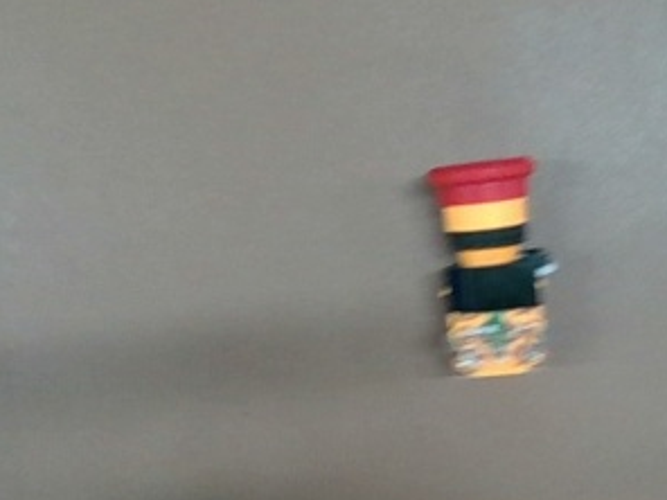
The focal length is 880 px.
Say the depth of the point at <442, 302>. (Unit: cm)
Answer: ~34 centimeters
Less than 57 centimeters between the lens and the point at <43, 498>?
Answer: Yes
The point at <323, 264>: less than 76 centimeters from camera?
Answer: Yes
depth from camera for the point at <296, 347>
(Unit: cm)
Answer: ~35 centimeters
